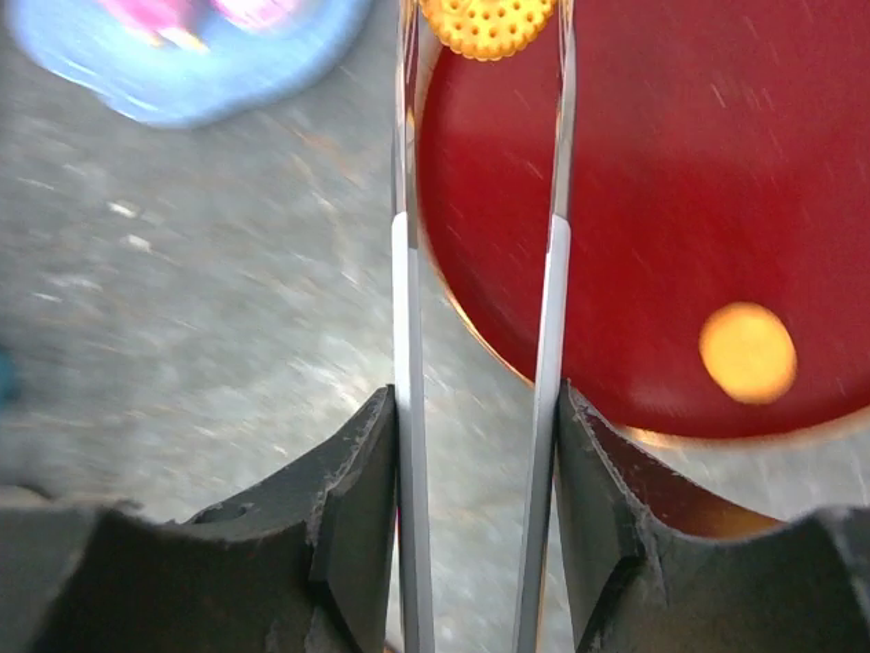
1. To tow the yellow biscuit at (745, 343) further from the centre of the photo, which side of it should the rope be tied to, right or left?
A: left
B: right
B
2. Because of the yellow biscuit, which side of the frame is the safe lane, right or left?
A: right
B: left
B
